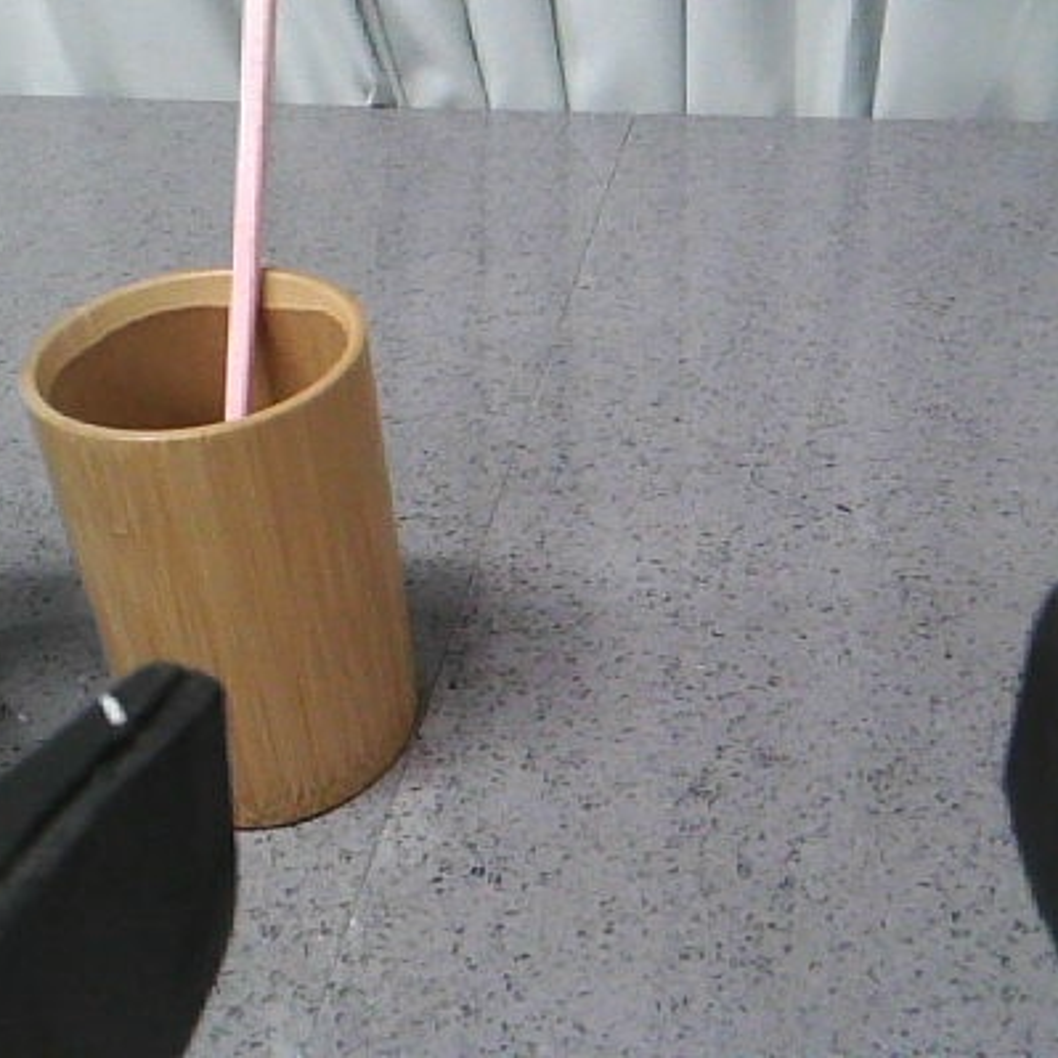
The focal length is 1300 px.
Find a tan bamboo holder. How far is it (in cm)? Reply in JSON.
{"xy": [237, 555], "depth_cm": 30.6}
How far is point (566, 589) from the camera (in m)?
0.432
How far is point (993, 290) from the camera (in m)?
0.586
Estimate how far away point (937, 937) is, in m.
0.323
